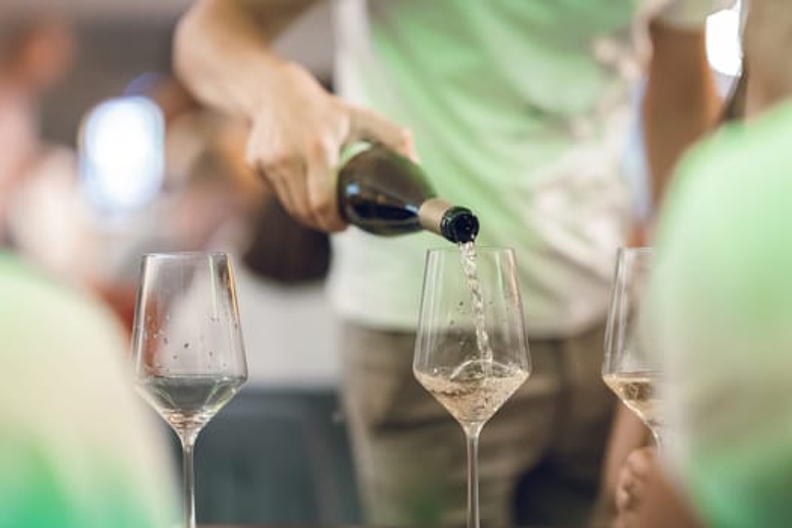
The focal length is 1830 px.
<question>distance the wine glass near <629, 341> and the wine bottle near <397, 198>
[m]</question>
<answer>0.2m</answer>
